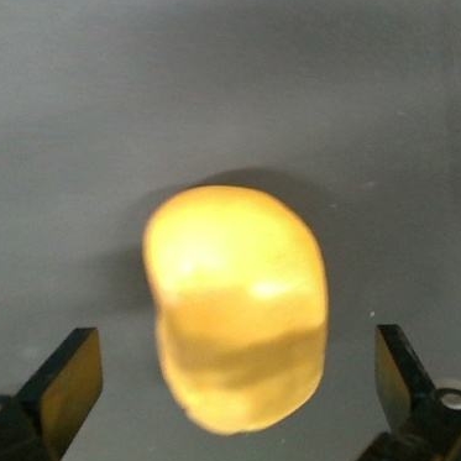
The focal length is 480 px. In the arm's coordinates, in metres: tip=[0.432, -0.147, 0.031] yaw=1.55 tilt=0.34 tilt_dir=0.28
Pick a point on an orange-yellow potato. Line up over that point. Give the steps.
Orange-yellow potato: pixel (235, 308)
Going straight down, the gripper lands at: (239, 358)
Gap right in the picture ≈ -0.001 m
Gap up in the picture ≈ 0.028 m
Picture right, in the arm's axes = (cos(yaw), sin(yaw)) = (cos(1.55), sin(1.55)) = (0.021, 1.000)
Picture up, in the arm's axes = (-sin(yaw), cos(yaw)) = (-1.000, 0.021)
Move = gap right × picture right + gap up × picture up = -0.001 × (0.021, 1.000) + 0.028 × (-1.000, 0.021) = (-0.028, 0.000) m
Target = tip + move = (0.432, -0.147) + (-0.028, 0.000) = (0.404, -0.147) m
Distance to move = √((-0.028)² + 0.000²) = 0.028 m
Lined up already (within 0.02 m)? 0.028 ≥ 0.02, so no
